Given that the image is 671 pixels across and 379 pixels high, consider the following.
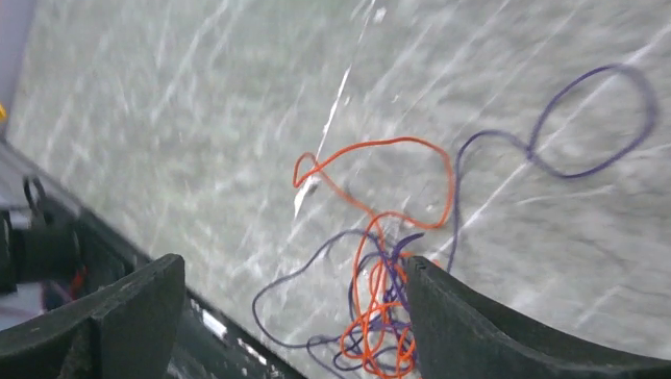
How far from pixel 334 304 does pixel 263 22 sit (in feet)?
0.753

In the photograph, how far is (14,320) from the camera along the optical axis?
0.526 m

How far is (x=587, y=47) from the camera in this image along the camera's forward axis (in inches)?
9.73

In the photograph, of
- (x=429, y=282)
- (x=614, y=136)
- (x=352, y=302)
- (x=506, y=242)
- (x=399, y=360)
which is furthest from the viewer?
(x=352, y=302)

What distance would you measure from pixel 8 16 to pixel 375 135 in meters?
0.585

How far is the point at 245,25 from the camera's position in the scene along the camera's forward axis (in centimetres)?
37.8

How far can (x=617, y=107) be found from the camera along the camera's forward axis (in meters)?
0.238

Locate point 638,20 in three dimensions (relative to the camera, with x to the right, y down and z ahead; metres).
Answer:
(0.151, -0.085, 0.237)

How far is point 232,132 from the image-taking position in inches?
14.77

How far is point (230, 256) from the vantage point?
36.6 centimetres

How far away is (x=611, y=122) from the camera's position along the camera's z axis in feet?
0.783

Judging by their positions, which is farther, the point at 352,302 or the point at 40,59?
the point at 40,59

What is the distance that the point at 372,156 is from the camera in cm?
30.7

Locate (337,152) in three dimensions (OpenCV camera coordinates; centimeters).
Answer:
(0.1, -2.6, 32.2)

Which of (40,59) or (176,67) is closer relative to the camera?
(176,67)

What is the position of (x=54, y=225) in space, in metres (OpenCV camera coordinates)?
(-0.298, 0.038, 0.459)

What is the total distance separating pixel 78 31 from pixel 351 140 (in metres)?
0.399

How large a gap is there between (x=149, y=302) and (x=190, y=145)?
309 mm

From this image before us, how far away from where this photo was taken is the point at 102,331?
87 millimetres

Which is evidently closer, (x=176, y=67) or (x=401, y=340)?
(x=401, y=340)

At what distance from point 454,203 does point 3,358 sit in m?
0.246

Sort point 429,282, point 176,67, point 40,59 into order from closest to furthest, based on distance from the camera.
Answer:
point 429,282 → point 176,67 → point 40,59

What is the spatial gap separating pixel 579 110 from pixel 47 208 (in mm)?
540
